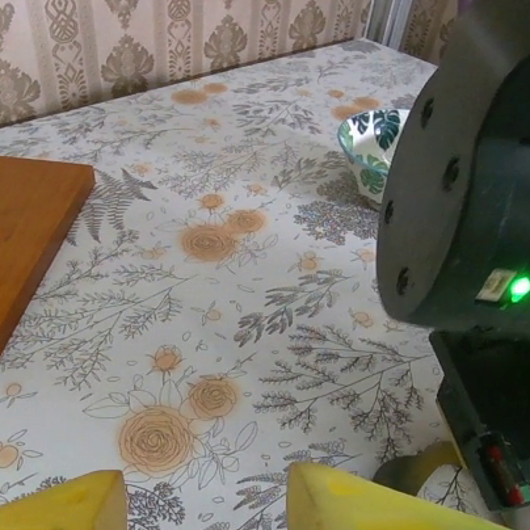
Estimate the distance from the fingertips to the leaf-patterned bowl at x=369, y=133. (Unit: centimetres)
42.3 centimetres

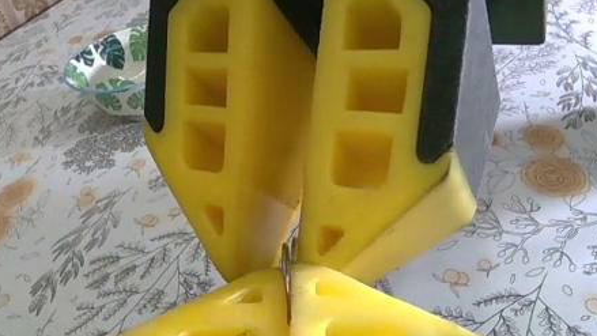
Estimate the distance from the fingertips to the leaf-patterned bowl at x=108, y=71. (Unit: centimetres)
44.6 centimetres

